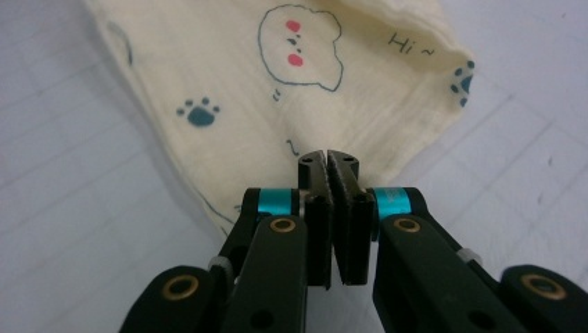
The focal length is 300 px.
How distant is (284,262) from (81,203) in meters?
0.095

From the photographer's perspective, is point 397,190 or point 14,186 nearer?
point 397,190

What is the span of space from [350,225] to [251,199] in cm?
2.7

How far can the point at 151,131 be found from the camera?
0.416 feet

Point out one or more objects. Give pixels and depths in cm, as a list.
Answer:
- cloth (229, 77): 12.6 cm

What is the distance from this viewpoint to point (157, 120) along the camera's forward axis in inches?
4.98

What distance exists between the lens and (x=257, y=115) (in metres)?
0.114

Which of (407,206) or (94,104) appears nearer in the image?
(407,206)

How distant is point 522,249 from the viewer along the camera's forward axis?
0.104 m

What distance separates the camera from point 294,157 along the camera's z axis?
10.3cm

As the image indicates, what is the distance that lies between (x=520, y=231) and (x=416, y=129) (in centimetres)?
5.2

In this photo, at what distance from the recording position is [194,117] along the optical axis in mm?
113

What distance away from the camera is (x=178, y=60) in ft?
0.428

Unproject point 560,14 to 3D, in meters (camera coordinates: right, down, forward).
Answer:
(0.145, -0.082, 0.163)

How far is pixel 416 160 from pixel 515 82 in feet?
0.225

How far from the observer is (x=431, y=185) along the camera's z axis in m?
0.116

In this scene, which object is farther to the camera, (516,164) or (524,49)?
(524,49)

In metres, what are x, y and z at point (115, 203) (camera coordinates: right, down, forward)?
(-0.066, 0.014, 0.112)
